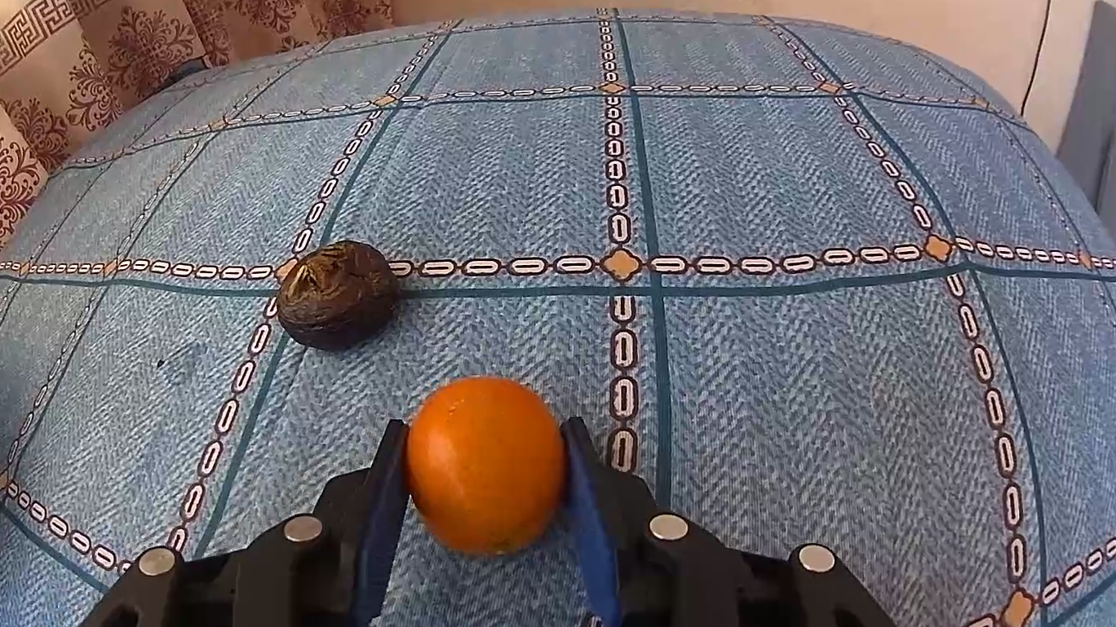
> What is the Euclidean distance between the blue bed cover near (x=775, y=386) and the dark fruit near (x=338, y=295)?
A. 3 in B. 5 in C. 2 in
B.
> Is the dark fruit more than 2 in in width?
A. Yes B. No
B.
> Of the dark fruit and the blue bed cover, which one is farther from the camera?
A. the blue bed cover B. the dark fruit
B.
